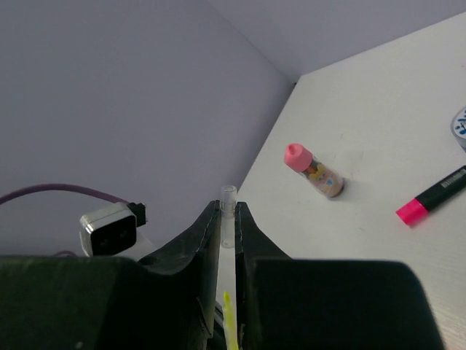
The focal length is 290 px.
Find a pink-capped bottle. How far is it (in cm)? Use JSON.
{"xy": [300, 160], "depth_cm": 47.0}
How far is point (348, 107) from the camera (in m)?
0.64
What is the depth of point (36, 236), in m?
0.63
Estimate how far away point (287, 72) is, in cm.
93.3
